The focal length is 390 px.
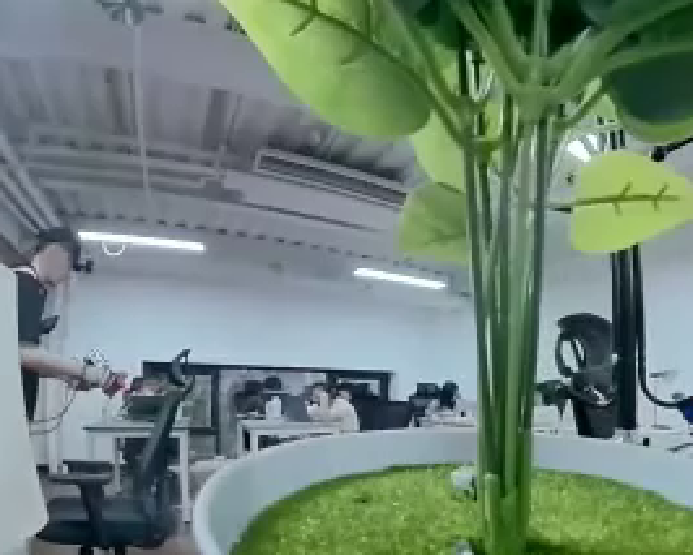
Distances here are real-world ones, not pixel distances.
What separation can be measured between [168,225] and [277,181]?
250.3 centimetres

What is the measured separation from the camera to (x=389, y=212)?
3.593 metres

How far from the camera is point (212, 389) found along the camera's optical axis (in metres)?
5.211

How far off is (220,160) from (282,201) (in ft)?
2.009

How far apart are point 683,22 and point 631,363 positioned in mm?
528

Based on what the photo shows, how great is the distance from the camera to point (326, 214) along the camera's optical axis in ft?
12.489

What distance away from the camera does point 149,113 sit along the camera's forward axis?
2.997m

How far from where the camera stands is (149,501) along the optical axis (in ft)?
4.857

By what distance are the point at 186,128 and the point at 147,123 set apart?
0.295 m

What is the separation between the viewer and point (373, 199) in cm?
338.0

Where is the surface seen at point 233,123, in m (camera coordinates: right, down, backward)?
(-0.875, -1.152, -3.137)

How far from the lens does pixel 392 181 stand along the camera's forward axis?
3467 mm

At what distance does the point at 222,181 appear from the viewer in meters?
3.330

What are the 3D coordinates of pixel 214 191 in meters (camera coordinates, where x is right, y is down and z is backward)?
(-1.108, -0.726, -3.535)

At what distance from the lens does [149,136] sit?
128.46 inches

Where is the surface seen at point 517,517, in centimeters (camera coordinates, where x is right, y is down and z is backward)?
(4.1, 6.1, -8.2)

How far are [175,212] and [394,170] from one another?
2656mm
